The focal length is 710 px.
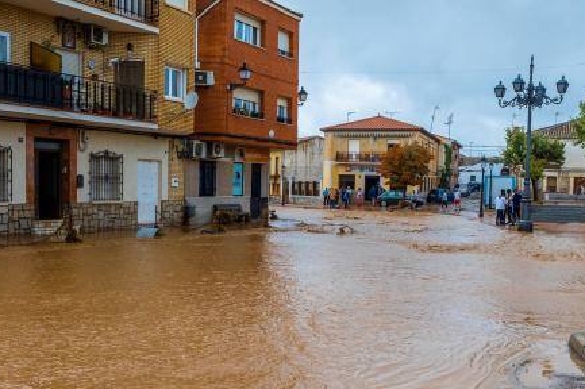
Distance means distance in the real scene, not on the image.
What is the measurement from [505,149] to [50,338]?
6794 cm

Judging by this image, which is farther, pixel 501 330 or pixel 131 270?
pixel 131 270

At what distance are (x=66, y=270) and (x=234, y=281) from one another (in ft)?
9.40

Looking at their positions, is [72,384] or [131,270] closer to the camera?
[72,384]

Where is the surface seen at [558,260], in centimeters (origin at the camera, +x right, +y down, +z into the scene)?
(599, 150, 1646)

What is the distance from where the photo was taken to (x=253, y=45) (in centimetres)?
2649

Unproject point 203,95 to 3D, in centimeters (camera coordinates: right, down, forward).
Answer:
(-312, -344, 2474)

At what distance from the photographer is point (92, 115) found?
18.4 metres

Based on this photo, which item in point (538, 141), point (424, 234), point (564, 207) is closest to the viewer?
point (424, 234)

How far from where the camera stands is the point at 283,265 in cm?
1401

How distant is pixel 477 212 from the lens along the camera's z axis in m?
42.3

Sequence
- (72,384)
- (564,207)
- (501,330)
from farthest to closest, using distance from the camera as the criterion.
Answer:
(564,207) > (501,330) > (72,384)

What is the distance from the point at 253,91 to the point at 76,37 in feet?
27.9

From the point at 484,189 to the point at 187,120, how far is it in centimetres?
2335

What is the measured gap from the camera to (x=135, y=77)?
827 inches

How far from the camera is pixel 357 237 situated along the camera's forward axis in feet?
74.1

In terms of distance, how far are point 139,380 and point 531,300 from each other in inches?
265

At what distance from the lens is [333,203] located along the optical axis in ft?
163

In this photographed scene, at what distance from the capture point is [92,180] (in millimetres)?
19854

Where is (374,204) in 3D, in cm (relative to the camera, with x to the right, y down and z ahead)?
(567, 73, 4995)

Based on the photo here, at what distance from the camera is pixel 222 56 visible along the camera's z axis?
967 inches

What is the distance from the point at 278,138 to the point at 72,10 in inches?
455

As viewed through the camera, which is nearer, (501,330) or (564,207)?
(501,330)
